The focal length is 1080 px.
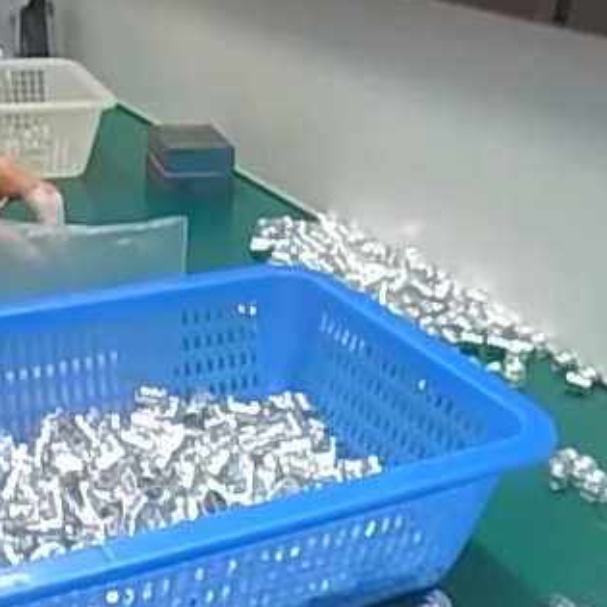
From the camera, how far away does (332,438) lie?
0.581 metres

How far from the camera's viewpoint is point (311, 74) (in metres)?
1.132

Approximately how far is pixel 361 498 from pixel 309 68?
2.534 feet

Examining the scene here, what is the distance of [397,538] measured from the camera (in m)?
0.473

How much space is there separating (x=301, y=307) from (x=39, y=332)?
14.6 cm

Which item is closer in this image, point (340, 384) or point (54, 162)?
point (340, 384)

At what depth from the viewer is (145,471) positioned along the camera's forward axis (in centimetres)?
49.1

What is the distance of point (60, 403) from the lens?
0.552 metres

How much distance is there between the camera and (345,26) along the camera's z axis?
103.2 centimetres

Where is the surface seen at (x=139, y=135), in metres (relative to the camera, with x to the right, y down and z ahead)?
(-0.166, -0.170, 1.081)

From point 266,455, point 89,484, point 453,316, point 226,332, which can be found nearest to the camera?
point 89,484

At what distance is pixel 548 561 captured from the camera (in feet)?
1.906

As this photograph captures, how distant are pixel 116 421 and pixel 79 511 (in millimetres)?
95

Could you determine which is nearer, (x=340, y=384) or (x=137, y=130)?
(x=340, y=384)

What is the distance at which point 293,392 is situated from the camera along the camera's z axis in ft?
2.010

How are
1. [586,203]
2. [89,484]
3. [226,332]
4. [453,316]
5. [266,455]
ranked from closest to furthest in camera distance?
1. [89,484]
2. [266,455]
3. [226,332]
4. [453,316]
5. [586,203]

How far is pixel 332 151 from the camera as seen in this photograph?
1259 millimetres

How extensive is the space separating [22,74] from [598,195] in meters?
0.627

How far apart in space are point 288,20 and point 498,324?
413 mm

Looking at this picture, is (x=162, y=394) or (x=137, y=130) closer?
(x=162, y=394)

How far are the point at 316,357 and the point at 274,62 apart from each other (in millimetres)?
599

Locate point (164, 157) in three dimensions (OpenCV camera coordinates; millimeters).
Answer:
(-133, -140, 1020)

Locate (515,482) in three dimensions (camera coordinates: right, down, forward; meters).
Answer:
(0.119, 0.102, 0.623)
